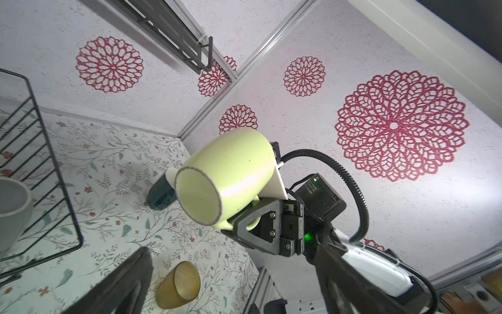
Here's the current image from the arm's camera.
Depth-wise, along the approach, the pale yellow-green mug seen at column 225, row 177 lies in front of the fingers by 0.072 meters.
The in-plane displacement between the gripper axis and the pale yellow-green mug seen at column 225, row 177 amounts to 0.008 meters to the left and 0.000 meters up.
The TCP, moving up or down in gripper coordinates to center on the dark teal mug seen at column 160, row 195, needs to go 0.223 meters down.
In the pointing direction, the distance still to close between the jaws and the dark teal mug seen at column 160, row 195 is 0.329 meters.
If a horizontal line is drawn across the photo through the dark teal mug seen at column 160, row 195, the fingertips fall below it.
